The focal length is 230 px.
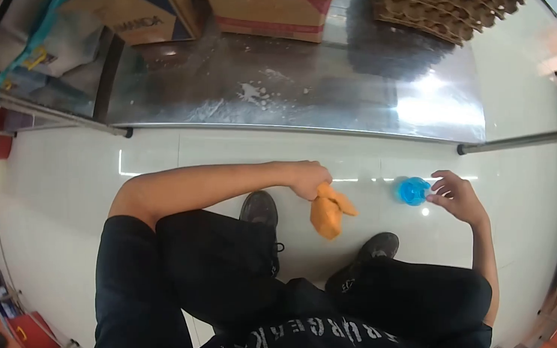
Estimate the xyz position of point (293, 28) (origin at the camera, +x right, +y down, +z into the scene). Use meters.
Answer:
(0.027, -0.317, 0.431)

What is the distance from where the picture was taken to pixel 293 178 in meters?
0.359

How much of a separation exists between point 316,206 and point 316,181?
2.88 inches

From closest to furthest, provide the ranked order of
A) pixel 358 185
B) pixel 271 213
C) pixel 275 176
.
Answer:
pixel 275 176
pixel 271 213
pixel 358 185

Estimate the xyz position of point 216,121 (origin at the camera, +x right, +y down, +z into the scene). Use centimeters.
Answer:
(-14.2, -11.6, 50.0)

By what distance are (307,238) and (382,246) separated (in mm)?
223

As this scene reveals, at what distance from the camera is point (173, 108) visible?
50.6 cm

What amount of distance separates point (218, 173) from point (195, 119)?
0.274 m

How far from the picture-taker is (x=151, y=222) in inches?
8.38

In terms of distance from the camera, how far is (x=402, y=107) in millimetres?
1137

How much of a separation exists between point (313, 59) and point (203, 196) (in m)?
0.415

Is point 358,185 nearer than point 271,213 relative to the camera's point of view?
No

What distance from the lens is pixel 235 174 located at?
0.303 meters

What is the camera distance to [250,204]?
0.591 metres

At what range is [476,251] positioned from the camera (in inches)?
11.34

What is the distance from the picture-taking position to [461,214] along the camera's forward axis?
31.1cm

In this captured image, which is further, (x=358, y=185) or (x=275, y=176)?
(x=358, y=185)

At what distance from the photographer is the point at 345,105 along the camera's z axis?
1.454 meters

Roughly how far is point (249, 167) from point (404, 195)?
20.09 inches

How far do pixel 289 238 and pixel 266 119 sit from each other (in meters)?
0.346

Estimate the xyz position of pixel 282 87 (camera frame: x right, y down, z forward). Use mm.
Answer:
(6, -198, 499)

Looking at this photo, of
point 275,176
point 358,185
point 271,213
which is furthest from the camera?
point 358,185

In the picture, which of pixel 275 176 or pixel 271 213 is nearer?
pixel 275 176
